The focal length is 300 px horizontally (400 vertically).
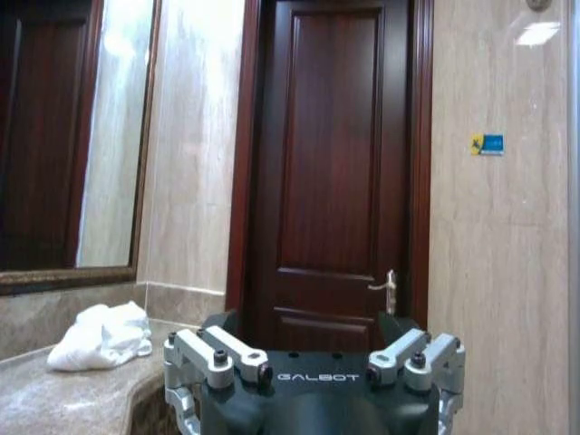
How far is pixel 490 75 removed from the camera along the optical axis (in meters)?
1.193

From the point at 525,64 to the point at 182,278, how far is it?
1558 millimetres

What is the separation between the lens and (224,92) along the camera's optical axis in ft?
4.399

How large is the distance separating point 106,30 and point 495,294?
1.916m

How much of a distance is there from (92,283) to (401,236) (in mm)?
1185

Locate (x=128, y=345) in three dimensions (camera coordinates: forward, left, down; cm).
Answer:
(83.9, 47.2, 27.1)

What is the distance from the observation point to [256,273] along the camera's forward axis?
1.347 meters

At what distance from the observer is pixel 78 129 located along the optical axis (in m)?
1.388

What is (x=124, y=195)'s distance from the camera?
132.4 cm

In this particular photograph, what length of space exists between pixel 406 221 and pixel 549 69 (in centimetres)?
70.9

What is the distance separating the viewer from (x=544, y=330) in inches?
43.13

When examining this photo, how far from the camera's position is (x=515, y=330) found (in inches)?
43.55

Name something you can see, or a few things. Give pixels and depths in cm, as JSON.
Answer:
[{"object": "towel", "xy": [101, 335], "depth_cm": 77.9}]

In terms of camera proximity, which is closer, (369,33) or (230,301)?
(230,301)

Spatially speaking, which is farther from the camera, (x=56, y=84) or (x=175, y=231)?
(x=56, y=84)

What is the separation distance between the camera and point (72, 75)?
1.429 meters

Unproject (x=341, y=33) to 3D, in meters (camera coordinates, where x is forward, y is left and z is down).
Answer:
(1.404, -0.227, -0.665)
